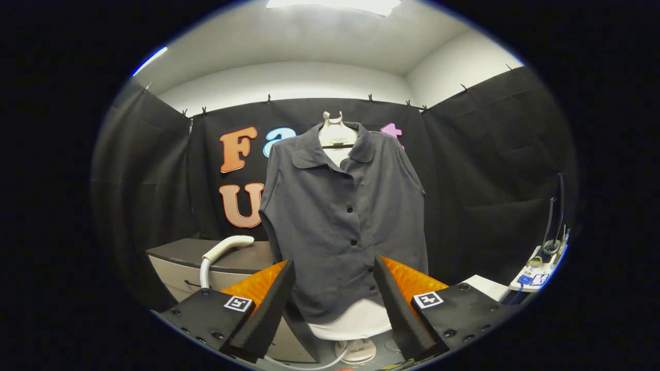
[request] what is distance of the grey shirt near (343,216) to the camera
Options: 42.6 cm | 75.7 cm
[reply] 42.6 cm
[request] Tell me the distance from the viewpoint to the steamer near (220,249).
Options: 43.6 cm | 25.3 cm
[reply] 43.6 cm
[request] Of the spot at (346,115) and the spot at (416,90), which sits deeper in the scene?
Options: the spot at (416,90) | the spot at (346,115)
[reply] the spot at (416,90)
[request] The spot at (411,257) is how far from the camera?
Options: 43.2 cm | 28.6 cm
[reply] 43.2 cm
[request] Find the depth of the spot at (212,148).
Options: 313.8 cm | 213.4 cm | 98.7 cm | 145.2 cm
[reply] 98.7 cm
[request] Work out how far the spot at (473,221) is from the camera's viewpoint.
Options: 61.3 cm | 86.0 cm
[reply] 86.0 cm
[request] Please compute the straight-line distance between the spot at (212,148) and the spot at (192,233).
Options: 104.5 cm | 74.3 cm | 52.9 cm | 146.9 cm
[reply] 74.3 cm
